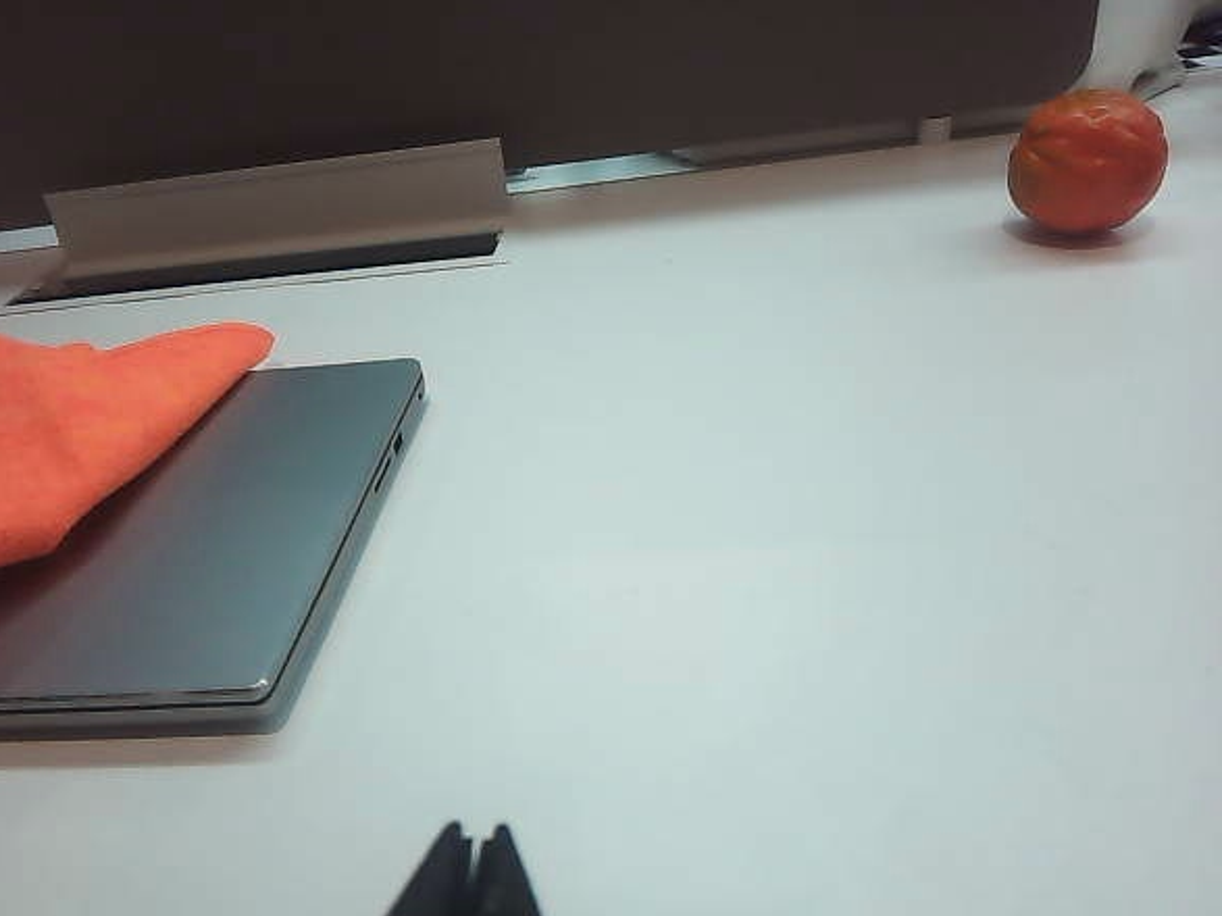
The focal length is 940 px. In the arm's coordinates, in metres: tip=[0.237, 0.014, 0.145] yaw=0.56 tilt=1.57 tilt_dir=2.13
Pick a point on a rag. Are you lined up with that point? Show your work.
Rag: pixel (36, 438)
Spot straight below the gripper: below the picture
Offset right in the picture ≈ -0.228 m
Offset up in the picture ≈ 0.281 m
Picture right, in the arm's axes = (cos(yaw), sin(yaw)) = (cos(0.56), sin(0.56)) = (0.847, 0.531)
Picture up, in the arm's axes = (-sin(yaw), cos(yaw)) = (-0.531, 0.847)
Move = offset right × picture right + offset up × picture up = -0.228 × (0.847, 0.531) + 0.281 × (-0.531, 0.847) = (-0.342, 0.117) m
New position = tip + move = (0.237, 0.014) + (-0.342, 0.117) = (-0.105, 0.131) m
Distance to move = √((-0.342)² + 0.117²) = 0.361 m
Lined up (within 0.02 m)? 0.361 ≥ 0.02, so no
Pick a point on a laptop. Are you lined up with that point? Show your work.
Laptop: pixel (205, 542)
Spot straight below the gripper: below the picture
Offset right in the picture ≈ -0.151 m
Offset up in the picture ≈ 0.239 m
Picture right, in the arm's axes = (cos(yaw), sin(yaw)) = (cos(0.56), sin(0.56)) = (0.847, 0.531)
Picture up, in the arm's axes = (-sin(yaw), cos(yaw)) = (-0.531, 0.847)
Move = offset right × picture right + offset up × picture up = -0.151 × (0.847, 0.531) + 0.239 × (-0.531, 0.847) = (-0.255, 0.122) m
New position = tip + move = (0.237, 0.014) + (-0.255, 0.122) = (-0.018, 0.136) m
Distance to move = √((-0.255)² + 0.122²) = 0.283 m
Lined up (within 0.02 m)? 0.283 ≥ 0.02, so no
